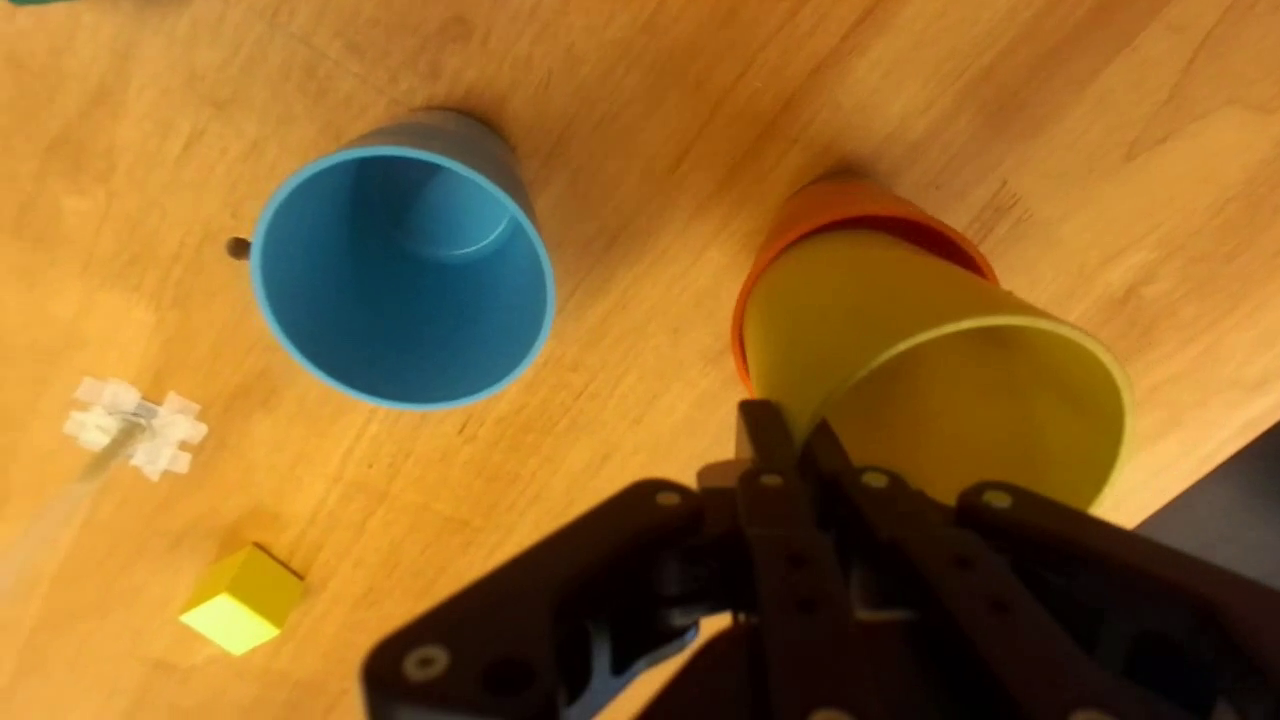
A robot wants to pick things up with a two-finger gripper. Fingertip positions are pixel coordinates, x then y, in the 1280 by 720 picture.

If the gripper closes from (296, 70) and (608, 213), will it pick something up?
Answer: No

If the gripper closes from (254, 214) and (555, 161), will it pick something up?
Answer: Yes

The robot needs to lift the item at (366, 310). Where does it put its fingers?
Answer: [[267, 183], [564, 301]]

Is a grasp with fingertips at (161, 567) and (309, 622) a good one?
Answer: Yes

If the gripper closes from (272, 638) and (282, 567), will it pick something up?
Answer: No

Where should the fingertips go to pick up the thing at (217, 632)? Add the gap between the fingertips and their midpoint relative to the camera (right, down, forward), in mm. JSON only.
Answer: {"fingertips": [[204, 534], [311, 620]], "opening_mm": 70, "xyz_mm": [-182, 102, 350]}

